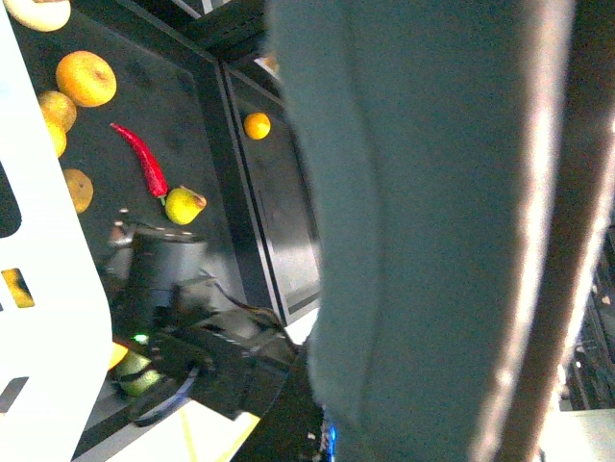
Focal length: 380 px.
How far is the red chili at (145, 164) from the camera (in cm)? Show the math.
Real size ≈ 14.0 cm
Endpoints: (123, 126), (164, 195)
Size in the image = √((164 - 123)² + (195 - 126)²) = 80 px
Distance = focal length · real size / size in the image = 380 · 14.0 / 80 = 66.5 cm
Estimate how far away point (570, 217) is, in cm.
6.4
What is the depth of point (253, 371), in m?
0.258
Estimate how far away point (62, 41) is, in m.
0.627
